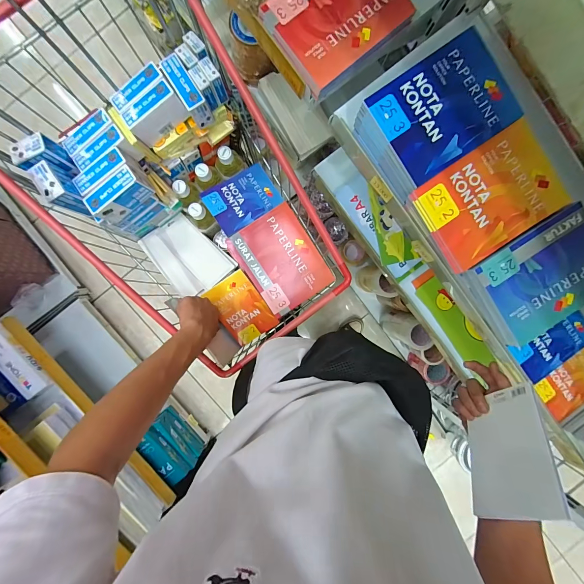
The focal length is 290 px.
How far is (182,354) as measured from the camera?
1.372 feet

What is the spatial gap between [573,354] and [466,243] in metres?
0.346

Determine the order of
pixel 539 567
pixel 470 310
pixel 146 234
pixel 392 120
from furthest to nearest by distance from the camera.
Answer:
1. pixel 146 234
2. pixel 470 310
3. pixel 392 120
4. pixel 539 567

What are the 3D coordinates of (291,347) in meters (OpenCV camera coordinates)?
(-0.001, 0.090, 0.474)

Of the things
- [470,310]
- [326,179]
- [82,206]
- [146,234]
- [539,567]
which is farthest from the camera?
[326,179]

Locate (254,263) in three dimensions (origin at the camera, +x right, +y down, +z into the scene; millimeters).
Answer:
(-84, -64, 646)

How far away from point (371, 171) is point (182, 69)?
14.71 inches

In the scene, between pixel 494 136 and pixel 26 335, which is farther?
pixel 26 335

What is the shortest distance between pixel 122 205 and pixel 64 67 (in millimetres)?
1438

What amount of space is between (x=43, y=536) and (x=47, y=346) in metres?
1.242

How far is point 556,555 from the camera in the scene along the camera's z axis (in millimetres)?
1554

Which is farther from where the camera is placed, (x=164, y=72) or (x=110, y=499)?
(x=164, y=72)

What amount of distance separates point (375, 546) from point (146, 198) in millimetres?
598

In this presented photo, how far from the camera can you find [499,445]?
38.5 centimetres

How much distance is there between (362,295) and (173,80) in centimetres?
95.6

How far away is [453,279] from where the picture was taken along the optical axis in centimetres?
54.2

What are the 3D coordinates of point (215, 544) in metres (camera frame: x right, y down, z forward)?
(-0.053, 0.175, 0.201)

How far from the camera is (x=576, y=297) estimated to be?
0.496 m

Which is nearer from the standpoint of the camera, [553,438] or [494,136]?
[494,136]

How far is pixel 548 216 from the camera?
48.5cm

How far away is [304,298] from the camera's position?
2.122 ft

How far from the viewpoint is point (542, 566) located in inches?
13.15

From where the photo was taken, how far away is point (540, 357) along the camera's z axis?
1.835 ft
